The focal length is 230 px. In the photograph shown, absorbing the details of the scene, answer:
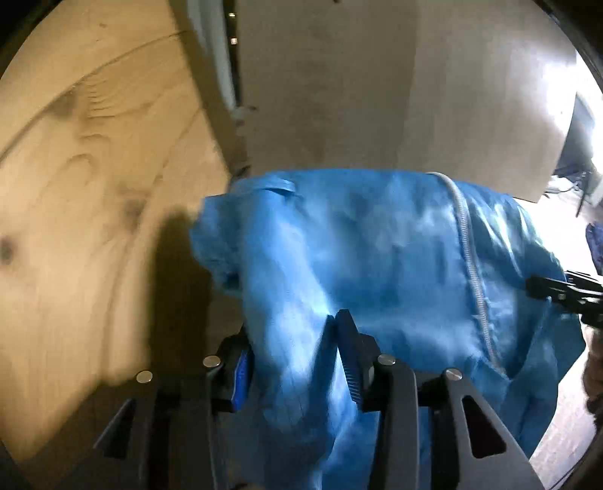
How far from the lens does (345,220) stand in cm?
14.9

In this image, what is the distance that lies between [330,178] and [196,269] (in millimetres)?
135

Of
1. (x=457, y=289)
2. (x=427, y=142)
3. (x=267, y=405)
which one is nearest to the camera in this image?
(x=267, y=405)

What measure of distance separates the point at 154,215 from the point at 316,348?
0.141 meters

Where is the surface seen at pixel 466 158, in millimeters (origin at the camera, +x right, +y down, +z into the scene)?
(231, -135, 241)

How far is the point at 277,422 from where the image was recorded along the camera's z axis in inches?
3.12

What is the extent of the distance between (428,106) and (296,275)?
0.248 m

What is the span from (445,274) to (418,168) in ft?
0.637

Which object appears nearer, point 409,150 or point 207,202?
point 207,202

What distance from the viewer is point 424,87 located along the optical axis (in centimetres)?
17.7

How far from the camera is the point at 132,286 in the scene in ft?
0.383

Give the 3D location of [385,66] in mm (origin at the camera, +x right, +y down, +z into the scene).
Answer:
(88, -193, 167)

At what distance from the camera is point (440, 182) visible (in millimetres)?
159

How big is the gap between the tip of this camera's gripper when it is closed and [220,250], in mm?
60

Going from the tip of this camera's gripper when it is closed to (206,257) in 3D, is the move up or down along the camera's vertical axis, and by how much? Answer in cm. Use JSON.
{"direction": "up", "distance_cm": 3.3}

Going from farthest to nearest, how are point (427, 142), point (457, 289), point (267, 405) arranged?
point (427, 142) > point (457, 289) > point (267, 405)

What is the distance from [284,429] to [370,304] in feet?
0.291

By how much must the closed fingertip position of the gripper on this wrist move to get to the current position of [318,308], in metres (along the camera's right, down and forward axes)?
(0.009, -0.008, -0.017)

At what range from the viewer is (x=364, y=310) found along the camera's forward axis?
0.449 feet

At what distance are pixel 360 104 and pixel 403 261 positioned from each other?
0.182 meters

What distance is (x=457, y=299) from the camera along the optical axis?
0.132 meters

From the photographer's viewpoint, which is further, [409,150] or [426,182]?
[409,150]

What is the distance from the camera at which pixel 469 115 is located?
0.190m

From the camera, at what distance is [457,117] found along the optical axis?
0.646ft

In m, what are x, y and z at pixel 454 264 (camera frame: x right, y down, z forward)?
(0.110, 0.006, 0.139)

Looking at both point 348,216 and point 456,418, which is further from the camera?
point 348,216

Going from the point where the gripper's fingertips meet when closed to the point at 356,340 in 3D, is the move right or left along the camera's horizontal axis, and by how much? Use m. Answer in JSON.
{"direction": "right", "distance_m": 0.024}
